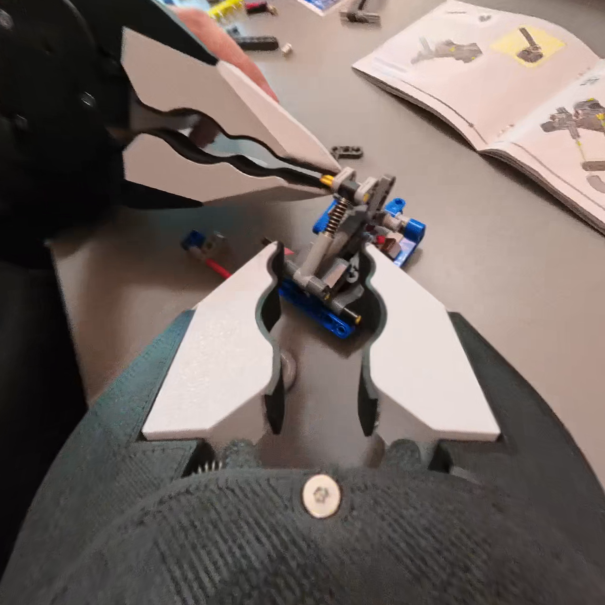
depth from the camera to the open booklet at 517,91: 7.2 inches
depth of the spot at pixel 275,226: 8.3 inches
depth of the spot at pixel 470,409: 2.6 inches
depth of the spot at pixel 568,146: 6.3 inches
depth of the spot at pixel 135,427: 2.7 inches
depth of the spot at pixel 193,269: 8.6 inches
